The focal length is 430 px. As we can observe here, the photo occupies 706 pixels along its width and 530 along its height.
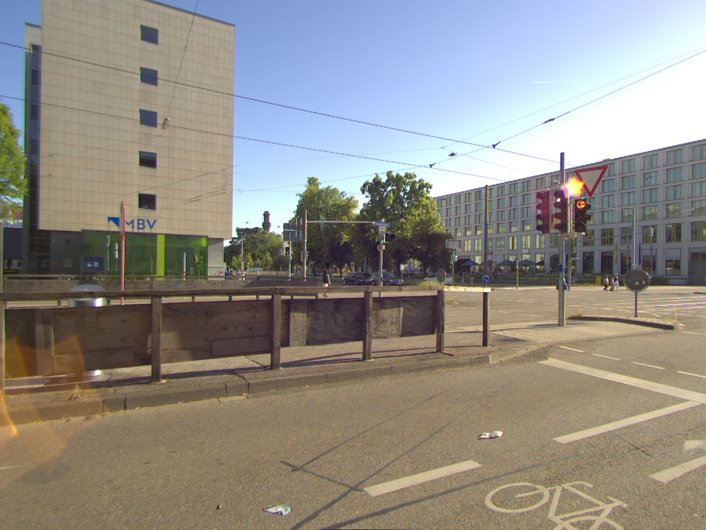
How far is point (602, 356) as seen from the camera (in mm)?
7346

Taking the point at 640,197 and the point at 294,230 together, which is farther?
the point at 640,197

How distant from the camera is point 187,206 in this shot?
37737 mm

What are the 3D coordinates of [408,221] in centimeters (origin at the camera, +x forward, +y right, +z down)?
(5984, 771, -582)

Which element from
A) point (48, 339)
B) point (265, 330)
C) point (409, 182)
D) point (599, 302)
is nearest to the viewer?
point (48, 339)

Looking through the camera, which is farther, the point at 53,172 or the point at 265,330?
the point at 53,172

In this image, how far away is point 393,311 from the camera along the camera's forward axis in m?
6.77

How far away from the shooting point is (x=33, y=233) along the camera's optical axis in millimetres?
44047

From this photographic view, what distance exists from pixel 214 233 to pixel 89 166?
1042 centimetres

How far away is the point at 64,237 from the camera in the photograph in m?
33.8

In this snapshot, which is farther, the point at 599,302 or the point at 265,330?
the point at 599,302

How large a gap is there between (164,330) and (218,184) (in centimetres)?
3603

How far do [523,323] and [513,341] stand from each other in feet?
10.4

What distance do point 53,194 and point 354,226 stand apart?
42.8 meters

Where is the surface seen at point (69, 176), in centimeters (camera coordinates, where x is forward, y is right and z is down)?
(3375, -2155, -651)

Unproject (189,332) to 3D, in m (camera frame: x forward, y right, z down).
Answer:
(5.30, -1.97, 0.78)

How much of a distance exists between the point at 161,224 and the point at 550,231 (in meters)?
33.3

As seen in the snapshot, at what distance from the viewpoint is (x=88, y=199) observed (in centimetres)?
3430

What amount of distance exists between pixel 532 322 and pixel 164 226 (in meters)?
33.1

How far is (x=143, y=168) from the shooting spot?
36.1m

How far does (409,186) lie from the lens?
6856 centimetres

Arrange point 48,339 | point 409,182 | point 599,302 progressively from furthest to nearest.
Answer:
point 409,182 > point 599,302 > point 48,339

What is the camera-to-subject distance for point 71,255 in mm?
34036
